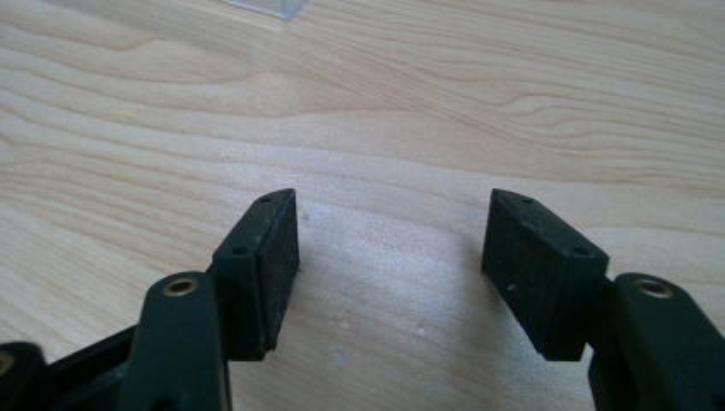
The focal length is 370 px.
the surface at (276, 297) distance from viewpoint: 3 in
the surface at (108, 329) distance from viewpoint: 4 in
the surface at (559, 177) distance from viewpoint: 5 in
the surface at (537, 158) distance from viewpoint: 5 in
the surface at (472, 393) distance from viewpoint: 4 in
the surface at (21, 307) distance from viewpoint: 4 in
